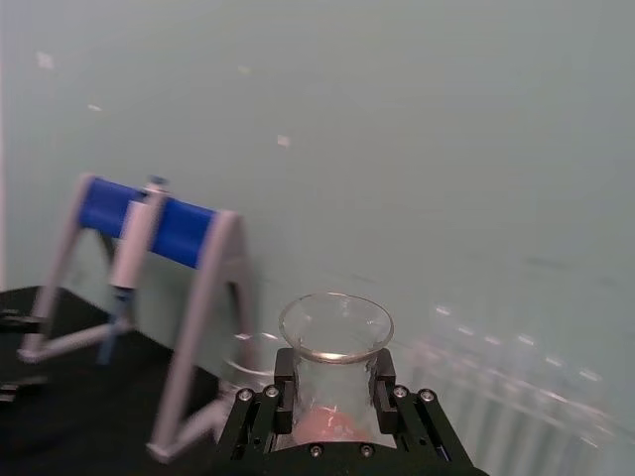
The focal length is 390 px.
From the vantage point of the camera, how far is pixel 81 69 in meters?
0.706

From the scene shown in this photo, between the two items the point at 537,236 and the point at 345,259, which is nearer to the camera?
the point at 537,236

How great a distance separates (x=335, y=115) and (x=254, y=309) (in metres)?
0.282

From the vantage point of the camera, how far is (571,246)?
339 millimetres

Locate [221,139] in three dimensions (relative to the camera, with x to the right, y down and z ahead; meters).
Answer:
(-0.131, -0.139, 0.546)

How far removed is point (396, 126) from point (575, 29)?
16.9 cm

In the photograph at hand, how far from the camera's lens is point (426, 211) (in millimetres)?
405

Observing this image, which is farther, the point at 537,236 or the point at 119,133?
the point at 119,133

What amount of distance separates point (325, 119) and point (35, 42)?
0.711m

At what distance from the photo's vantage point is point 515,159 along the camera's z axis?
0.356 m

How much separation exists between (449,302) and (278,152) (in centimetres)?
27.3

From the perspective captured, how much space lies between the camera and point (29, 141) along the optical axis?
0.835 m

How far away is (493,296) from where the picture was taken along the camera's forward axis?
1.240 feet

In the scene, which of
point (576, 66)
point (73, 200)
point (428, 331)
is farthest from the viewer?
point (73, 200)

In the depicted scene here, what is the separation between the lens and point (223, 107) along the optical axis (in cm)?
53.8

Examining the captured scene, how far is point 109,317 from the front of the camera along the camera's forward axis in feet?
2.373

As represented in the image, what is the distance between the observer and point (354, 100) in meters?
0.435

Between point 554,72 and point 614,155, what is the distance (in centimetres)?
8.6

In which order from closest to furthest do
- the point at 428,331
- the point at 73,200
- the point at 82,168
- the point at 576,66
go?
1. the point at 576,66
2. the point at 428,331
3. the point at 73,200
4. the point at 82,168

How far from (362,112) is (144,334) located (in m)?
0.531

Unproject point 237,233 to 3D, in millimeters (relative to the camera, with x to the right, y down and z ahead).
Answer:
(-87, -5, 439)

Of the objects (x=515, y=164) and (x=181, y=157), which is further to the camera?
(x=181, y=157)

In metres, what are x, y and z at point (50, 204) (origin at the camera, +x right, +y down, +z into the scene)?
(-0.556, -0.070, 0.813)
